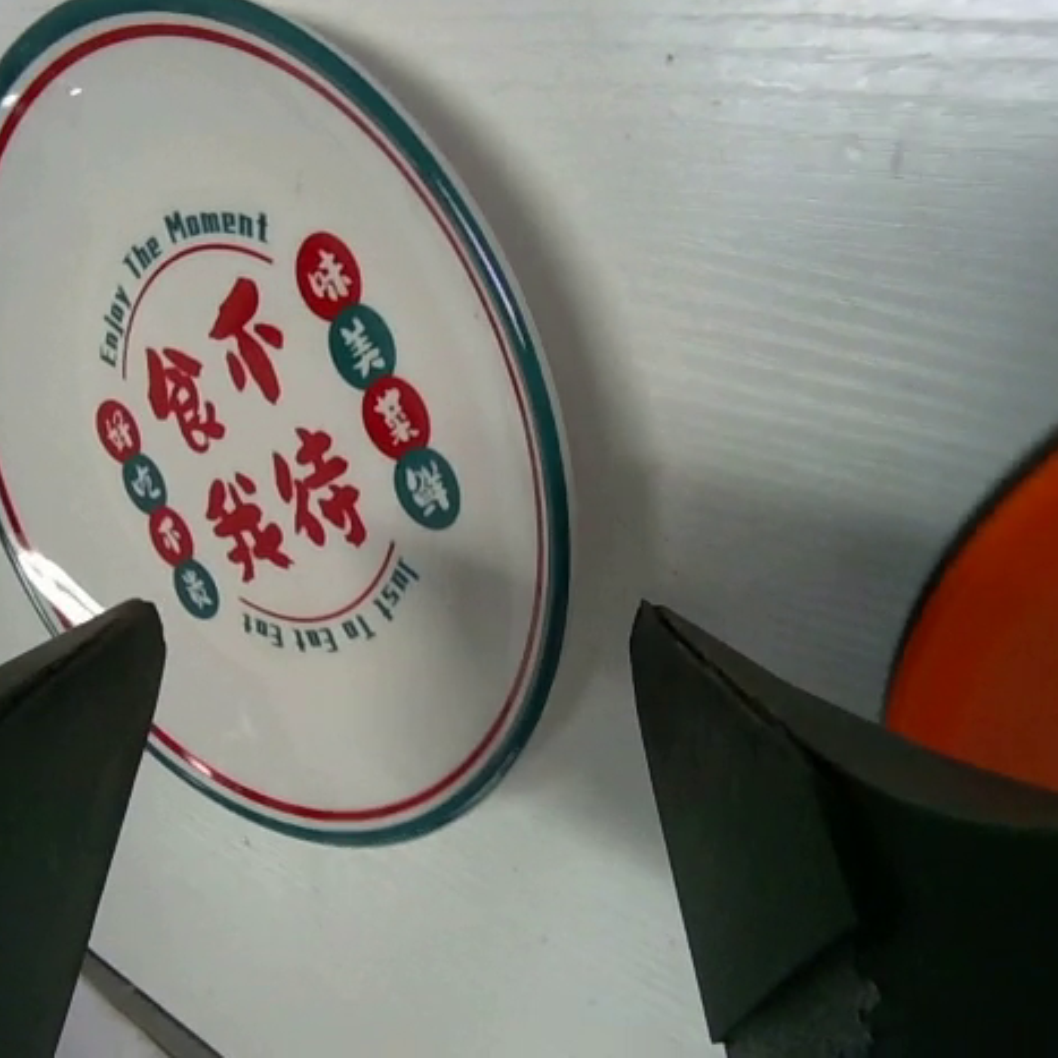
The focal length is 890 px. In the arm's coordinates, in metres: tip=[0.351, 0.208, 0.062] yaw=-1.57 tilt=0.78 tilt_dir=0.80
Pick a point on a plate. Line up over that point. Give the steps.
Plate: at (254, 390)
Where the gripper would land: (513, 554)
Offset right in the picture ≈ -0.072 m
Offset up in the picture ≈ 0.023 m
Picture right, in the arm's axes = (cos(yaw), sin(yaw)) = (cos(-1.57), sin(-1.57)) = (0.001, -1.000)
Picture up, in the arm's axes = (-sin(yaw), cos(yaw)) = (1.000, 0.001)
Move = offset right * picture right + offset up * picture up = -0.072 * (0.001, -1.000) + 0.023 * (1.000, 0.001) = (0.023, 0.072) m
Target = tip + move = (0.351, 0.208) + (0.023, 0.072) = (0.374, 0.280) m
Length of the move = sqrt(0.023^2 + 0.072^2) = 0.076 m
Lined up before the move (within 0.02 m)? 0.076 >= 0.02, so no
